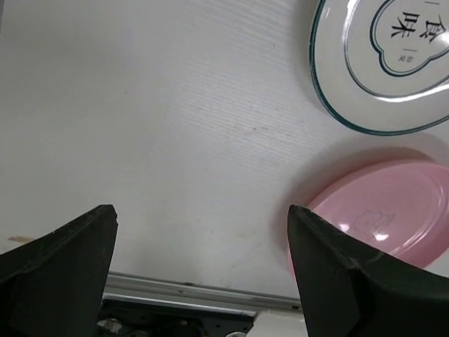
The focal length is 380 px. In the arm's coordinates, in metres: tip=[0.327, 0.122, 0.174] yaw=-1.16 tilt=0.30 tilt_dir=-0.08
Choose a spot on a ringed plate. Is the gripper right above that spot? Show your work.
Ringed plate: at (416, 24)
Spot straight below the gripper: (174, 67)
Offset right in the image ≈ 0.180 m
Offset up in the image ≈ 0.023 m
Image right, in the arm's axes = (cos(yaw), sin(yaw)) = (cos(-1.16), sin(-1.16)) = (0.399, -0.917)
Image up, in the arm's axes = (-sin(yaw), cos(yaw)) = (0.917, 0.399)
Move = offset right × image right + offset up × image up = 0.180 × (0.399, -0.917) + 0.023 × (0.917, 0.399) = (0.093, -0.156) m
Target = tip + move = (0.327, 0.122) + (0.093, -0.156) = (0.420, -0.034) m
Length of the move = √(0.093² + (-0.156)²) = 0.182 m
Lined up (within 0.02 m)? 0.182 ≥ 0.02, so no
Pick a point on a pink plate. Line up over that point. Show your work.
Pink plate: at (396, 209)
Spot straight below the gripper: (174, 67)
Offset right in the image ≈ 0.230 m
Offset up in the image ≈ -0.176 m
Image right, in the arm's axes = (cos(yaw), sin(yaw)) = (cos(-1.16), sin(-1.16)) = (0.399, -0.917)
Image up, in the arm's axes = (-sin(yaw), cos(yaw)) = (0.917, 0.399)
Move = offset right × image right + offset up × image up = 0.230 × (0.399, -0.917) + (-0.176) × (0.917, 0.399) = (-0.070, -0.281) m
Target = tip + move = (0.327, 0.122) + (-0.070, -0.281) = (0.257, -0.159) m
Length of the move = √((-0.070)² + (-0.281)²) = 0.290 m
Already lined up (within 0.02 m)? 0.290 ≥ 0.02, so no
